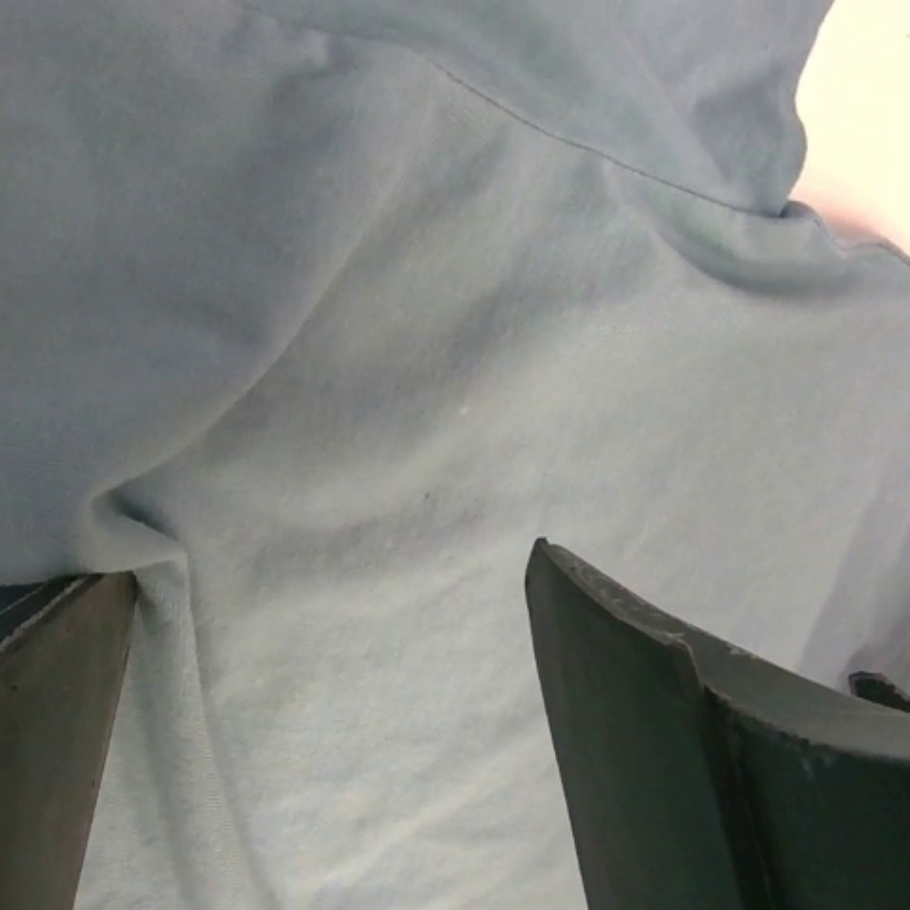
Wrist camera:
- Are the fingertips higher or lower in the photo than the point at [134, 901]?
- Higher.
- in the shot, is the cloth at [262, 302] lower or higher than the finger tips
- Higher.
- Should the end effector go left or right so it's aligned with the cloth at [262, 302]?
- Left.
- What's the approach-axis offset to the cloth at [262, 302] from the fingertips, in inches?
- Around 1.1 inches.
